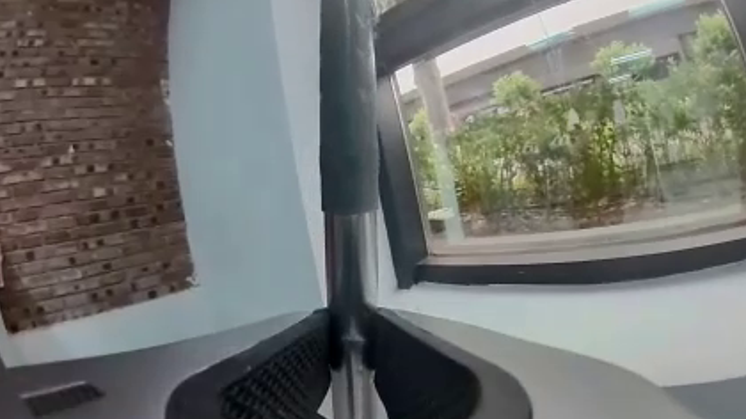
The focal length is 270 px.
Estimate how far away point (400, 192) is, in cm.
68.7
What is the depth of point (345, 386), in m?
0.10
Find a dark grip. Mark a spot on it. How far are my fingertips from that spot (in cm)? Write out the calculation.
Where the fingertips would meet: pixel (336, 309), depth ≈ 10.7 cm
Dark grip: pixel (349, 146), depth ≈ 10.3 cm
Forward = object depth - fingertip depth = 10.3 - 10.7 = -0.4 cm
Right of the fingertips ≈ 0.5 cm
Down from the fingertips ≈ -6.7 cm
Straight-line distance = √(forward² + right² + down²) = √((-0.4)² + 0.5² + (-6.7)²) = 6.7 cm
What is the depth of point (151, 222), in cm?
116.2
